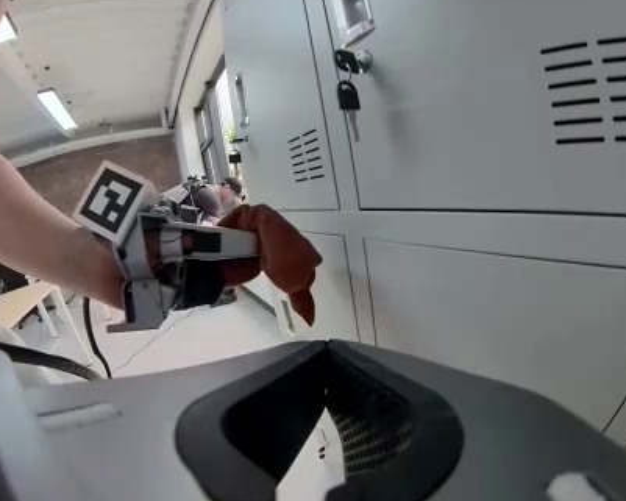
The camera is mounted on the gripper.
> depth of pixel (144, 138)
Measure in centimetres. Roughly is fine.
It's 366 centimetres away.
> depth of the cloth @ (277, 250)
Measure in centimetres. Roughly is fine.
It's 23 centimetres away.
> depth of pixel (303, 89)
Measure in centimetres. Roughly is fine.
It's 23 centimetres away.
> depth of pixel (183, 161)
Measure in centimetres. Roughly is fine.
It's 376 centimetres away.
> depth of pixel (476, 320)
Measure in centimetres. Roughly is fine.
It's 16 centimetres away.
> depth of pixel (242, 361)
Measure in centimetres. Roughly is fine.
It's 9 centimetres away.
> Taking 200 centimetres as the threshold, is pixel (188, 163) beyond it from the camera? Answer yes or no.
Yes
